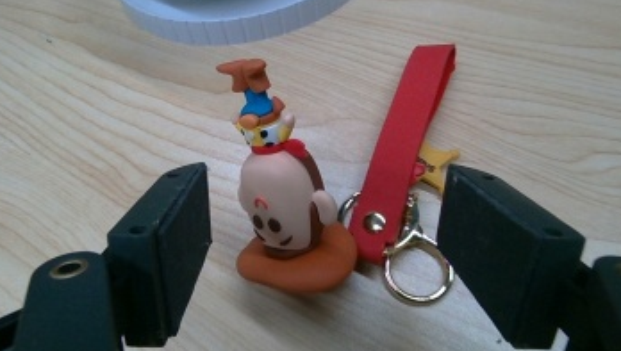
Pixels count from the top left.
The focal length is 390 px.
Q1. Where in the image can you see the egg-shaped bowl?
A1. Egg-shaped bowl not visible

Q2. Where in the image do you see a toy keychain, and how far from the camera (in cm)?
A2. [288, 209], 11.3 centimetres

